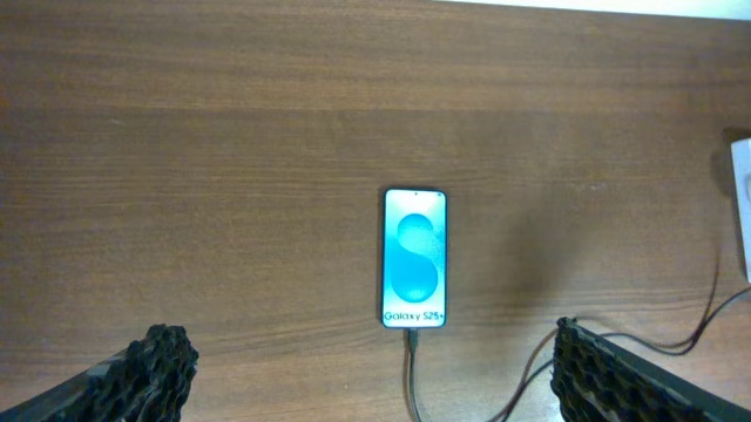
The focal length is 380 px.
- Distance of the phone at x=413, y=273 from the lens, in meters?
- 0.439 meters
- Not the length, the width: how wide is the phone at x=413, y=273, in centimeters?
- 7.5 centimeters
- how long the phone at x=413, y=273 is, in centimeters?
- 15.8 centimeters
